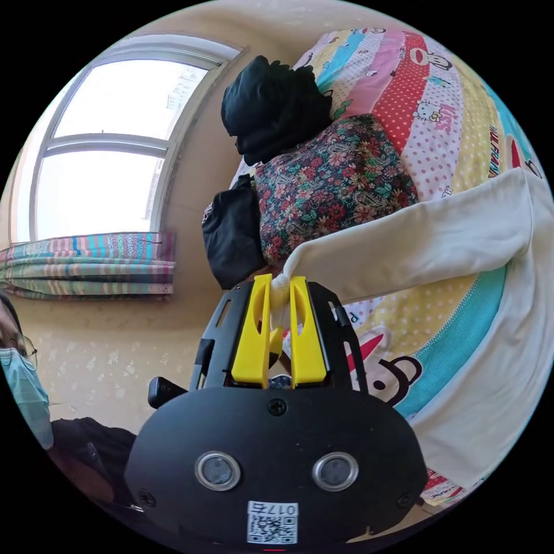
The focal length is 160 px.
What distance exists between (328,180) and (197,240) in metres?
1.288

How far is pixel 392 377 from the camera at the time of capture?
253mm

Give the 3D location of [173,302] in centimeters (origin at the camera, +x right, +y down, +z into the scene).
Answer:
(-102.5, 19.5, 140.7)

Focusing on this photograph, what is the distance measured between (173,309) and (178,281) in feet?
0.862

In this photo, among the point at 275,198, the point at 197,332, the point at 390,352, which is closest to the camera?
the point at 390,352

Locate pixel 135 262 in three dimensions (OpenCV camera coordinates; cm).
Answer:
(-110.2, -16.2, 97.4)

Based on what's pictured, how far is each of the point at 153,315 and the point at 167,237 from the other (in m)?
0.686

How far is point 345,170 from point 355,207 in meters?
0.088

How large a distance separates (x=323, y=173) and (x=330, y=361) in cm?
37.4

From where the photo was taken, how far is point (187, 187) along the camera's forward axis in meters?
0.980

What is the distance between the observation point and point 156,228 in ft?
3.367

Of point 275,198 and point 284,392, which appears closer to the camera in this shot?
point 284,392

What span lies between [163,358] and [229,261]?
3.206 ft

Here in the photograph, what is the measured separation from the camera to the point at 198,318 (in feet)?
4.637

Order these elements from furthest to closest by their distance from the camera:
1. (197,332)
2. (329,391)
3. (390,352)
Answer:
(197,332) → (390,352) → (329,391)

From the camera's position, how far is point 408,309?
0.818ft

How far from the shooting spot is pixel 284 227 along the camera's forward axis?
37.3cm

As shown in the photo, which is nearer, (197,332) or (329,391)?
(329,391)

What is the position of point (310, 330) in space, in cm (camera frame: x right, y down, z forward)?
(1.7, 2.4, 7.7)

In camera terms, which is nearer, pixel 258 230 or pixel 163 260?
pixel 258 230

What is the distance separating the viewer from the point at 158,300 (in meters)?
1.301

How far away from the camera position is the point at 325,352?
0.222 ft

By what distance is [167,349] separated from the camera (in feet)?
3.245
